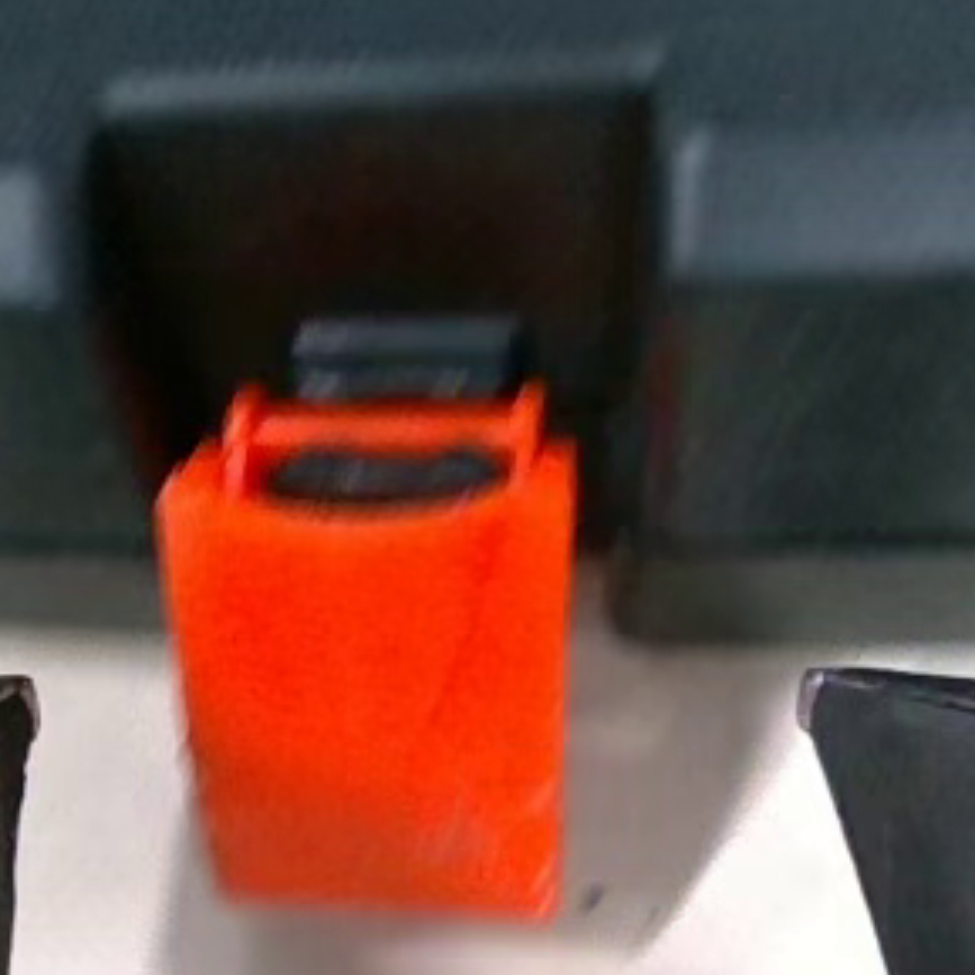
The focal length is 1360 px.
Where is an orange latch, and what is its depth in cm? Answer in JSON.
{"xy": [366, 554], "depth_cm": 8.6}
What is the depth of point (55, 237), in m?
0.08
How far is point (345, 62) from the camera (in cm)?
8.0
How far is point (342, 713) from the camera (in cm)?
9.3
